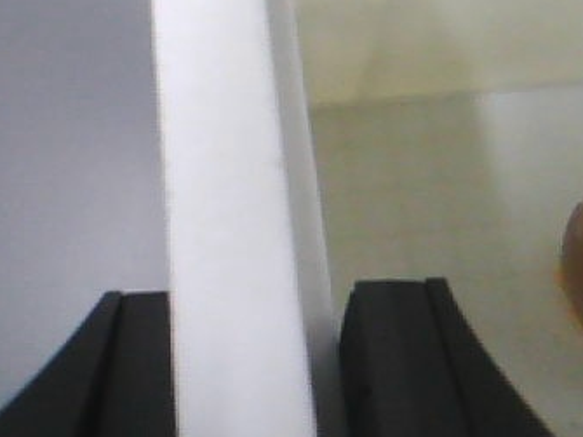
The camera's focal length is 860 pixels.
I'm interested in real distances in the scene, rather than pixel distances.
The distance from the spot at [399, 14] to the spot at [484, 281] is 10.2 cm.
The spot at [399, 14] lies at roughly 28.3 cm from the camera.
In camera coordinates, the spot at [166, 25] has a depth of 10.1 cm.
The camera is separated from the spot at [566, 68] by 33.3 cm.
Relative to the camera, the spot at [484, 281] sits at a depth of 31.7 cm.
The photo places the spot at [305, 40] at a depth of 29.4 cm.
